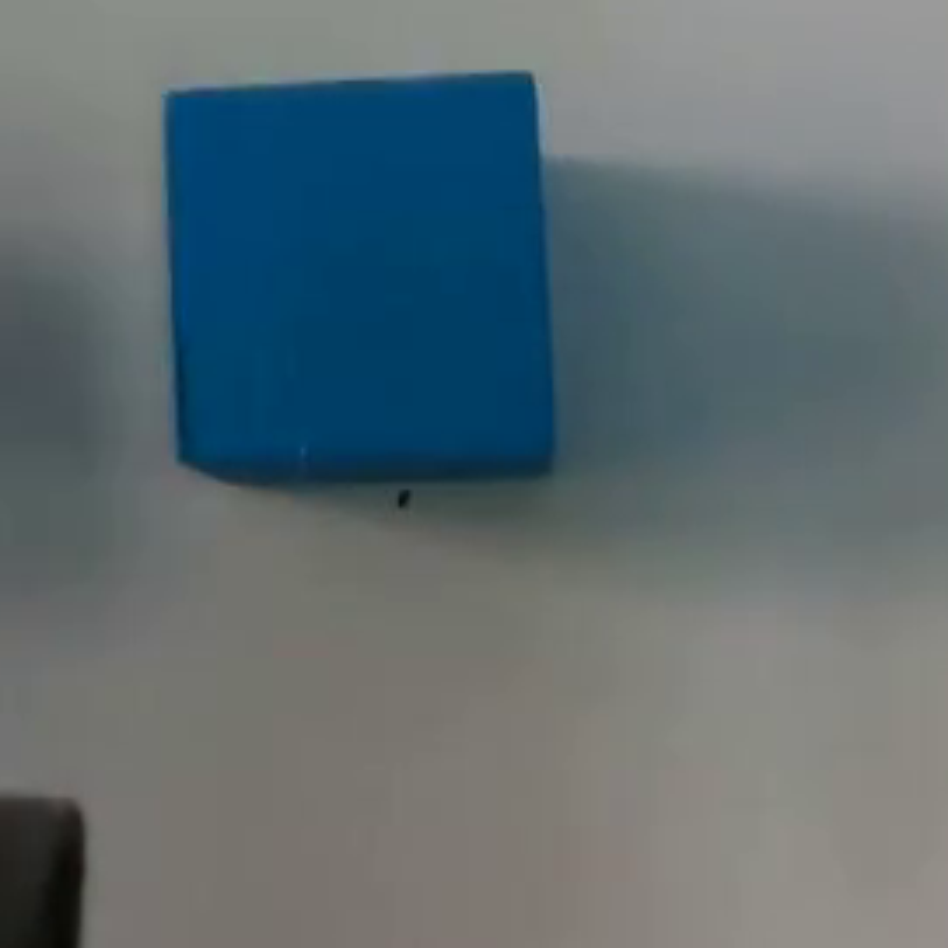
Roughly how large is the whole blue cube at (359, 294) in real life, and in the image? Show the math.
True span ≈ 5.2 cm
Endpoints: (349, 81), (369, 476)
Apparent span = √((369 − 349)² + (476 − 81)²) = 396 px
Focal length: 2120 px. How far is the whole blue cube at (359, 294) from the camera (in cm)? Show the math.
Depth = focal length × true span ÷ apparent span = 2120 × 5.2 ÷ 396 = 27.8 cm
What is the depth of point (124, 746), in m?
0.32
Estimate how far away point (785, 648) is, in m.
0.31
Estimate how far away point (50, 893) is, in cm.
10.4
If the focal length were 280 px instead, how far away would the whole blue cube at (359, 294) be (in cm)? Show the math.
Depth = focal length × true span ÷ apparent span = 280 × 5.2 ÷ 396 = 3.7 cm
